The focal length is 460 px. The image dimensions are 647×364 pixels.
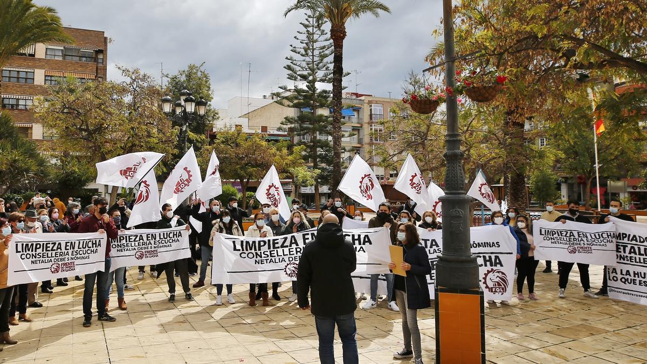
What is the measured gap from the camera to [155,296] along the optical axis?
956 centimetres

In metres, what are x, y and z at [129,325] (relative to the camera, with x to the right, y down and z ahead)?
(-3.08, 2.28, 7.36)

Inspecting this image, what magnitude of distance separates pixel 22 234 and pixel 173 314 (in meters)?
2.70

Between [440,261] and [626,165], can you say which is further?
[626,165]

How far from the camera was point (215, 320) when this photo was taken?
7.73 meters

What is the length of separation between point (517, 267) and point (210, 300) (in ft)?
20.0

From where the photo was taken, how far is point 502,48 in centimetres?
1091

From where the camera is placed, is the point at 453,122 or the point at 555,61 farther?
the point at 555,61

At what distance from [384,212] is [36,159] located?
23.9m

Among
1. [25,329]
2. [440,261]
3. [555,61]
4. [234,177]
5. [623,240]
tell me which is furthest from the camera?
[234,177]

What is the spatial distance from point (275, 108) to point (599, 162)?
36.6 m

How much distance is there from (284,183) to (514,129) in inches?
1473

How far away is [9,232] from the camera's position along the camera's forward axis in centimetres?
676

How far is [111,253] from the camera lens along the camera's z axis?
8.30 m

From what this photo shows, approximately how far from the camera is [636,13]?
923cm

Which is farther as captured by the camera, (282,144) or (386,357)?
(282,144)

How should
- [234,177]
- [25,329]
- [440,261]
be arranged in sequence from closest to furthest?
[440,261] → [25,329] → [234,177]

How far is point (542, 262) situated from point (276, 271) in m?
10.00

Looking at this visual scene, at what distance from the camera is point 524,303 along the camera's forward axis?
8797mm

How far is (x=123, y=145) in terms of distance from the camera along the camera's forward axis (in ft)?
69.6

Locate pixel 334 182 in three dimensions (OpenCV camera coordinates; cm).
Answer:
(46, 0, 2031)

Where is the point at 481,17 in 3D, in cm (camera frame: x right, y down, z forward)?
(397, -412, 1163)

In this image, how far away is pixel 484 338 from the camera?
204 inches
